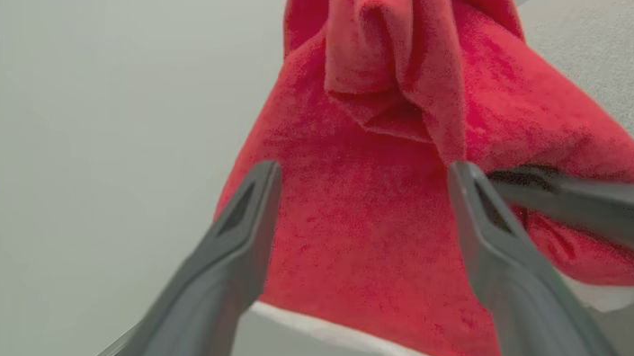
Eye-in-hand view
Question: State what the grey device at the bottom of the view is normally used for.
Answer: Gripping and picking things up

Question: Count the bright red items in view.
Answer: There is one bright red item.

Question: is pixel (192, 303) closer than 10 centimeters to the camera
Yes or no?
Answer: Yes

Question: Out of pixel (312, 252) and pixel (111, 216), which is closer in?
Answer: Pixel (312, 252)

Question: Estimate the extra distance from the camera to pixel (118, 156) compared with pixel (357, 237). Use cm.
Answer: 39.3 centimeters

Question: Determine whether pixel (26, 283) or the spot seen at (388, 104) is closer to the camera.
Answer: The spot seen at (388, 104)

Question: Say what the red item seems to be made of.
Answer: It seems to be made of soft, plush fabric.

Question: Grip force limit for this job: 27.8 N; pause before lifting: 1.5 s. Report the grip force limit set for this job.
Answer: The grip force limit is 27.8 N.

